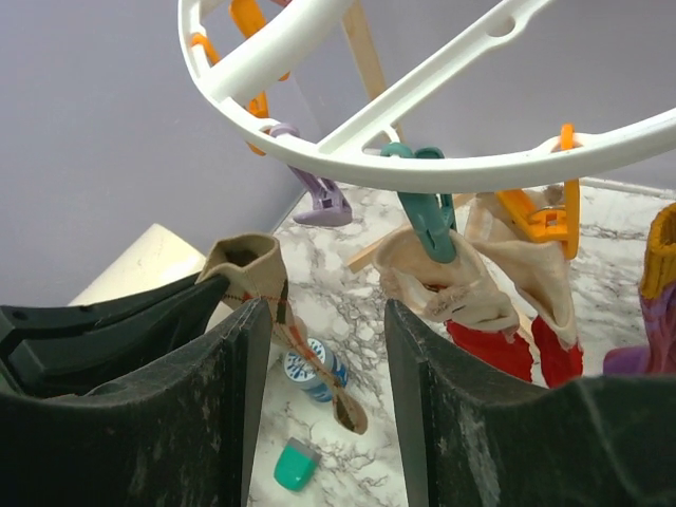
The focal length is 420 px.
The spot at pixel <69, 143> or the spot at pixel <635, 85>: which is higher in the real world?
the spot at pixel <69, 143>
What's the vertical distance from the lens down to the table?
around 0.510 metres
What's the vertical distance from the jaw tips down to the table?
around 0.393 metres
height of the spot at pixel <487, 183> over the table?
around 0.406 metres
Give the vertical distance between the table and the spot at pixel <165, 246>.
around 0.248 metres
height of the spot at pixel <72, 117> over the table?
around 0.352 metres
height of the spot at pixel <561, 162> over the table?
around 0.409 metres
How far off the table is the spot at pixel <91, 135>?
around 0.321 metres
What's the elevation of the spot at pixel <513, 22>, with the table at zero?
around 0.416 metres
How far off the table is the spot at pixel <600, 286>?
around 0.000 metres
